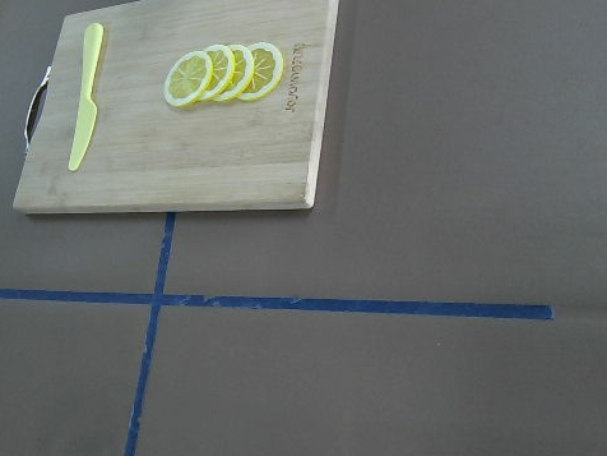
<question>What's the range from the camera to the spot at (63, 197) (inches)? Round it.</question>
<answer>23 in</answer>
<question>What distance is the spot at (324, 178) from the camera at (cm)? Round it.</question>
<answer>51 cm</answer>
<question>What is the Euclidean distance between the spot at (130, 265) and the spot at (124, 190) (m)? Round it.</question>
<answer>0.07 m</answer>
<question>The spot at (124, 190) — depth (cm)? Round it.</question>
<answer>56 cm</answer>
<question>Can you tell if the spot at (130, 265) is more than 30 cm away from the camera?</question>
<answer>Yes</answer>
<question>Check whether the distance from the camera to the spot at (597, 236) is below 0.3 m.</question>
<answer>No</answer>
